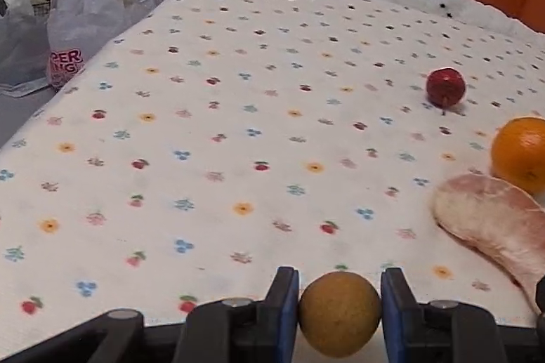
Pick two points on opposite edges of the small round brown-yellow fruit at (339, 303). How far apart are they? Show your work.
Physical size: about 2.5 cm
Endpoints: (339, 271), (339, 359)
Size in pixels = 359 - 271 = 88 px
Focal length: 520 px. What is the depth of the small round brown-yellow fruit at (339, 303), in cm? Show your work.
Depth = focal length * physical size / size in pixels = 520 * 2.5 / 88 = 14.8 cm
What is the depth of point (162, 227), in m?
0.20
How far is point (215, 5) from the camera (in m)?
0.39
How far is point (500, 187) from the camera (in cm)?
24.4
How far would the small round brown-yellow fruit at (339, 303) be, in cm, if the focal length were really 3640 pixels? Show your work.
Depth = focal length * physical size / size in pixels = 3640 * 2.5 / 88 = 103.4 cm
